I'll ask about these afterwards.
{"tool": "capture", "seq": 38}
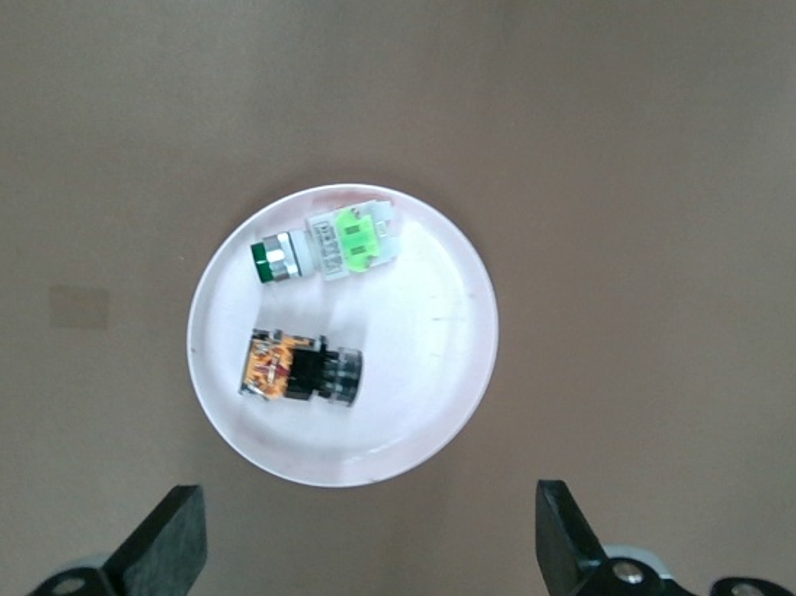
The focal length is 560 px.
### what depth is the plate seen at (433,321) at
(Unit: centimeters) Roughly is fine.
36 centimetres.

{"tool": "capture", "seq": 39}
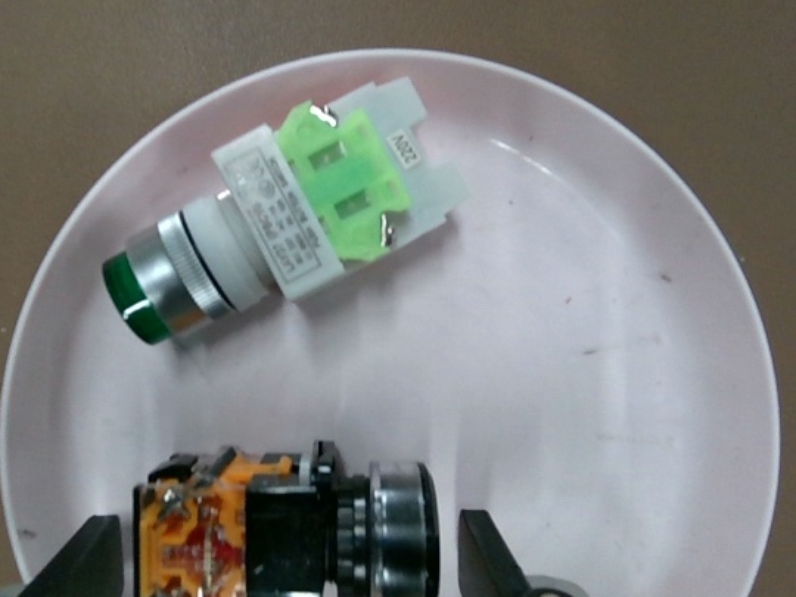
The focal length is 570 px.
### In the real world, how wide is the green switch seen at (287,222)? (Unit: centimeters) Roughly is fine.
4 centimetres.

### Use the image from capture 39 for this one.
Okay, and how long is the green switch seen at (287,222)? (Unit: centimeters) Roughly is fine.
8 centimetres.

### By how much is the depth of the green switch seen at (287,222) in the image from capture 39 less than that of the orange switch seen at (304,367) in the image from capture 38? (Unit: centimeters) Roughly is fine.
19 centimetres.

